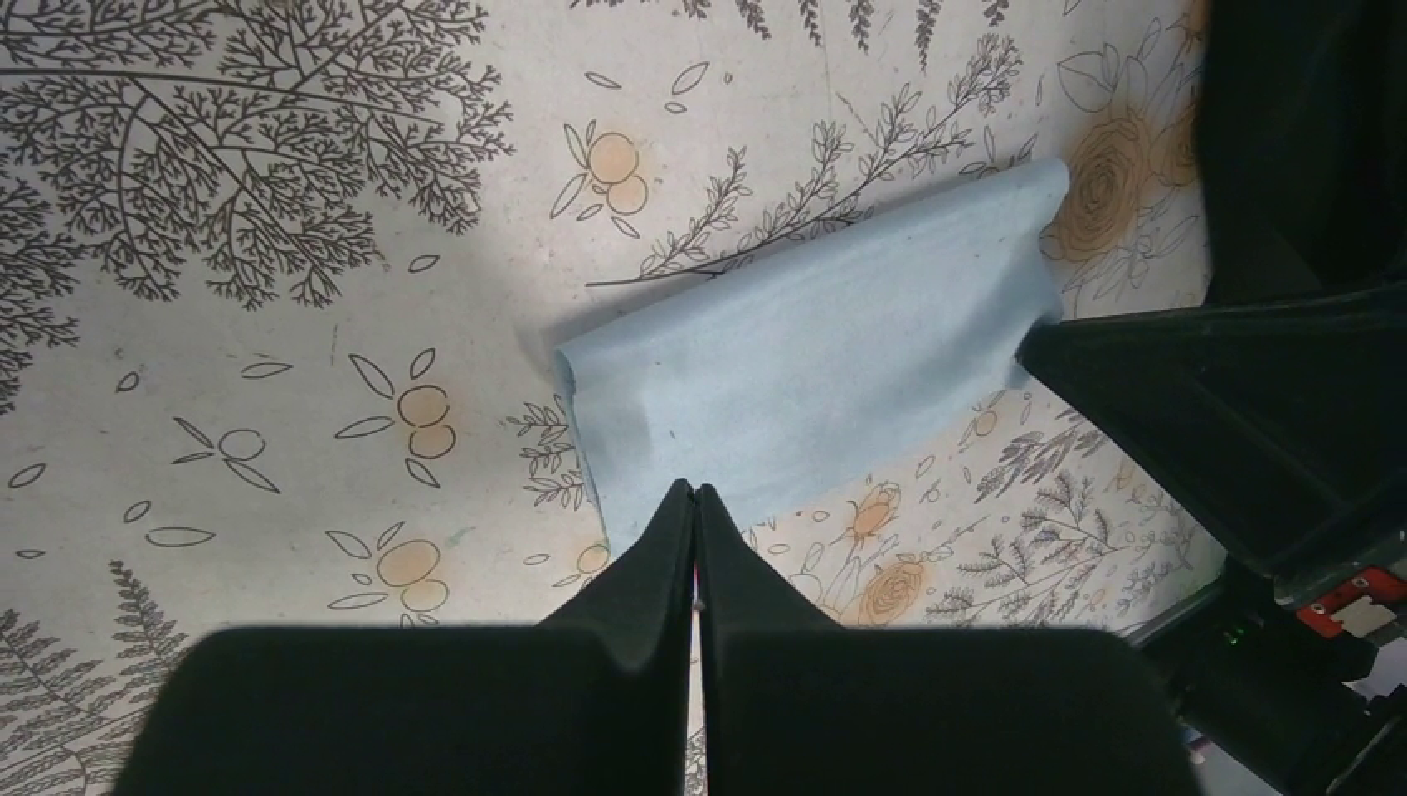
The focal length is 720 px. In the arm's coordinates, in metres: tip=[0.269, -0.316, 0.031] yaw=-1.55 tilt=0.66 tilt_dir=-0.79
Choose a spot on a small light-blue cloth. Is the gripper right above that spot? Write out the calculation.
Small light-blue cloth: at (774, 380)
Spot straight below the gripper: (648, 447)
Offset right in the picture ≈ 0.034 m
Offset up in the picture ≈ 0.011 m
Picture right, in the arm's axes = (cos(yaw), sin(yaw)) = (cos(-1.55), sin(-1.55)) = (0.021, -1.000)
Picture up, in the arm's axes = (-sin(yaw), cos(yaw)) = (1.000, 0.021)
Move = offset right × picture right + offset up × picture up = 0.034 × (0.021, -1.000) + 0.011 × (1.000, 0.021) = (0.012, -0.034) m
New position = tip + move = (0.269, -0.316) + (0.012, -0.034) = (0.281, -0.350) m
Length of the move = √(0.012² + (-0.034)²) = 0.036 m
Lined up (within 0.02 m)? 0.036 ≥ 0.02, so no
